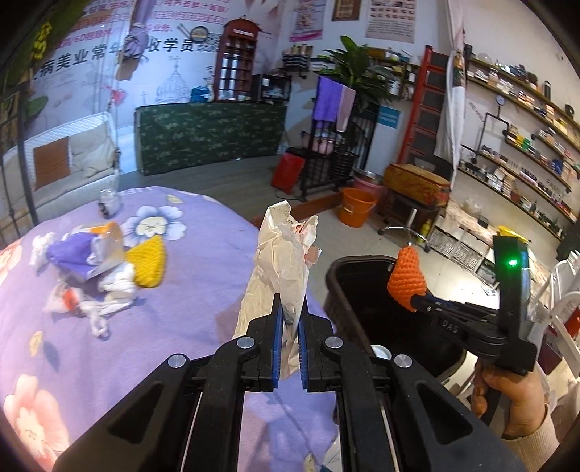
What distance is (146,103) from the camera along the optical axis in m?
1.796

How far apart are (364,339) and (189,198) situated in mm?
460

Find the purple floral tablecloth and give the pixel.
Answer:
(109, 345)

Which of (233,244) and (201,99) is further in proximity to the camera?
(201,99)

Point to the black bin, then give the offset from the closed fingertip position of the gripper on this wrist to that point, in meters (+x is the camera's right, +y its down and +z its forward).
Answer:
[363,291], offset (0.174, 0.079, 0.382)

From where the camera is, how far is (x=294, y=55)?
87.72 inches

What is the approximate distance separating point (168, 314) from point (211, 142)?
2.532 meters

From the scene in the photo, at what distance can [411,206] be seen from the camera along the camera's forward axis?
1.511 m

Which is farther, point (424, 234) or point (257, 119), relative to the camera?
point (257, 119)

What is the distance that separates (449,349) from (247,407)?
14.81 inches

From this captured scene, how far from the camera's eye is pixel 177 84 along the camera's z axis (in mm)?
1936

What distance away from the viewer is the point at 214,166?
232.5cm

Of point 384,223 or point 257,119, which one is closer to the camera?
point 384,223

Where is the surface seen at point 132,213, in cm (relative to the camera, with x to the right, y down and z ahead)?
(-34.7, -6.7, 39.4)

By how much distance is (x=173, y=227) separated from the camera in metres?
0.391

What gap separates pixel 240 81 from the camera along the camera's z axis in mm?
2423

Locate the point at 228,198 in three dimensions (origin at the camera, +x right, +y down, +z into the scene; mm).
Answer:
(-498, -357, 1689)

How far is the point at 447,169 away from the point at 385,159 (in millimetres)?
797

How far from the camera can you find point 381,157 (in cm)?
220.8
